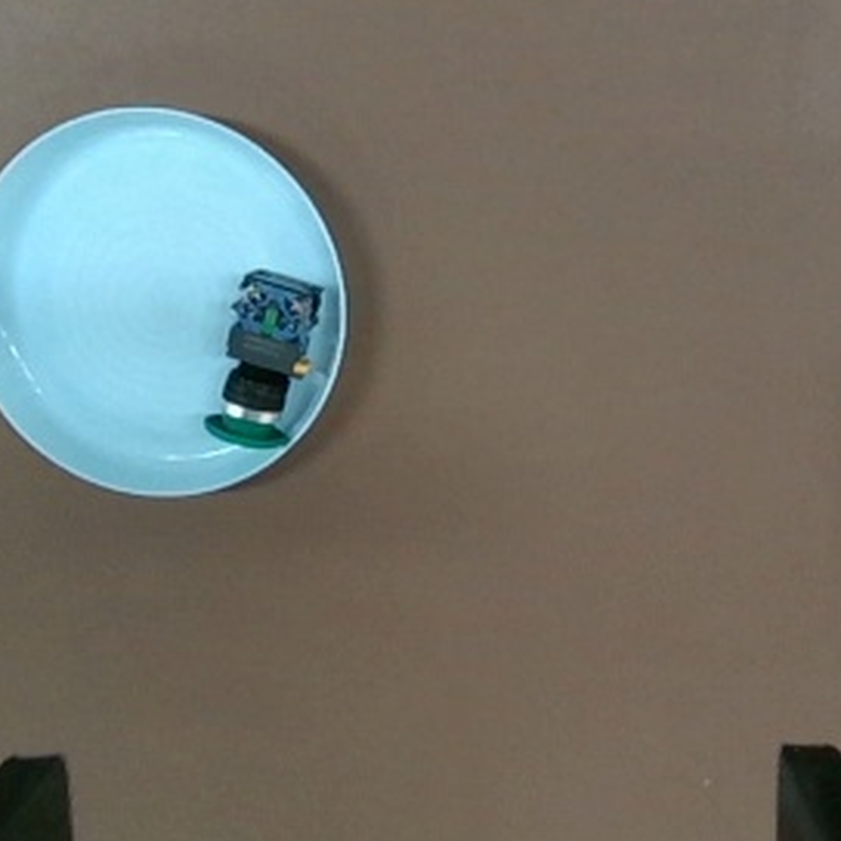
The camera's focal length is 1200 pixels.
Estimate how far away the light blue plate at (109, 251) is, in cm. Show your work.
Physical size ≈ 18.2 cm
Opposite edges: (153, 109), (153, 493)
Size in pixels = 493 - 109 = 384 px
Distance = focal length · physical size / size in pixels = 1200 · 18.2 / 384 = 56.9 cm
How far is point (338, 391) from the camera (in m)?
0.576
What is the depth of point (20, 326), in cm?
57.8
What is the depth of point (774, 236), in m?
0.548
